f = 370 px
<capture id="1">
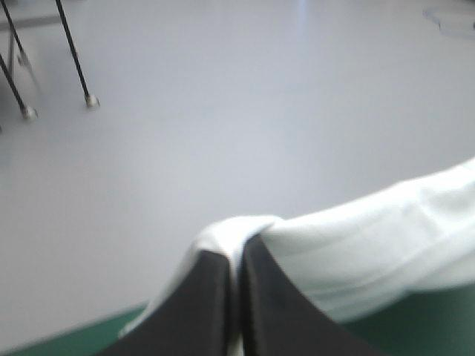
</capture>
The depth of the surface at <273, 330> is 0.07 m.
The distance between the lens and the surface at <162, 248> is 0.49 m.
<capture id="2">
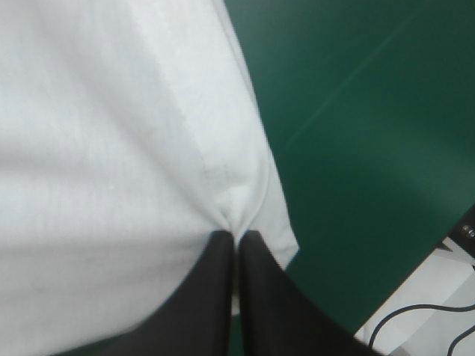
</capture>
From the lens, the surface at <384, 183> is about 0.15 m away.
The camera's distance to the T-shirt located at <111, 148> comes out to 0.11 m.
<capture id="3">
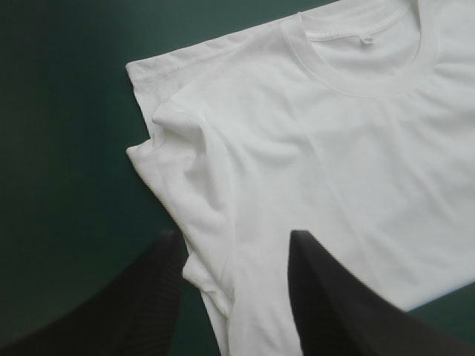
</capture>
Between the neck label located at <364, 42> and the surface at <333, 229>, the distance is 0.21 m.
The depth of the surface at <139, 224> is 0.35 m.
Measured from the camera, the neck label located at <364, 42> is 0.41 m away.
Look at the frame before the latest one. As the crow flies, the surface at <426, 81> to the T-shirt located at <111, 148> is 0.11 m.
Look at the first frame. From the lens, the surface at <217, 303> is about 0.08 m away.
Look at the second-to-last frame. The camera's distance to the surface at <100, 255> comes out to 0.12 m.
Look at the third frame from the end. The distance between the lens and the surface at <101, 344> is 0.39 m.
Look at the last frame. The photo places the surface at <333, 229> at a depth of 0.36 m.
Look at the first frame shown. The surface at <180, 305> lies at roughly 0.08 m from the camera.
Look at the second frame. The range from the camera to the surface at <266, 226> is 0.13 m.
